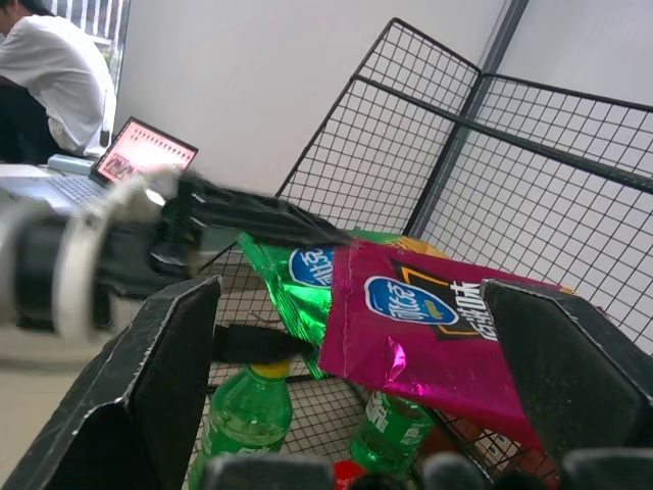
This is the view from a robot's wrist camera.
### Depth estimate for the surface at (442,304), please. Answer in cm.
Maybe 17.9 cm.

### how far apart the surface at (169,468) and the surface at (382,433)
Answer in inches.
Estimated: 12.8 in.

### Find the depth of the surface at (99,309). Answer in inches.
Approximately 6.2 in.

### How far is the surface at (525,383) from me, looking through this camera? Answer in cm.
The surface at (525,383) sits about 8.4 cm away.

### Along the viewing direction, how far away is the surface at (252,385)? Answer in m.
That's 0.275 m.

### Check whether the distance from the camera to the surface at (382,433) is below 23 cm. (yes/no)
No.

